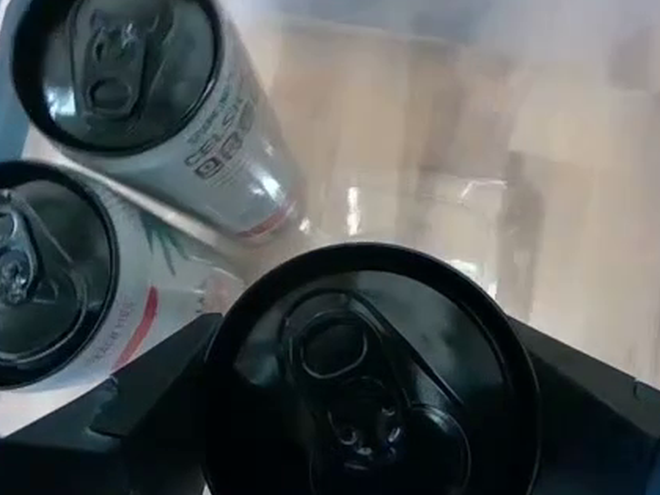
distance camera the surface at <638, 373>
Along the camera's viewing axis, the surface at <638, 373> is 25.1 cm out.
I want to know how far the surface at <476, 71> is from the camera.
From the viewpoint of this photo, the surface at <476, 71> is 28.0 cm away.
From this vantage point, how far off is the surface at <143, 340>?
The camera is separated from the surface at <143, 340> by 13.2 cm.
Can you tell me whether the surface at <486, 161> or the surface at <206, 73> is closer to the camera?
Looking at the surface at <486, 161> and the surface at <206, 73>, the camera sits closer to the surface at <206, 73>.
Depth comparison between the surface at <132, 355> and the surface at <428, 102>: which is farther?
Between the surface at <132, 355> and the surface at <428, 102>, the more distant from the lens is the surface at <428, 102>.
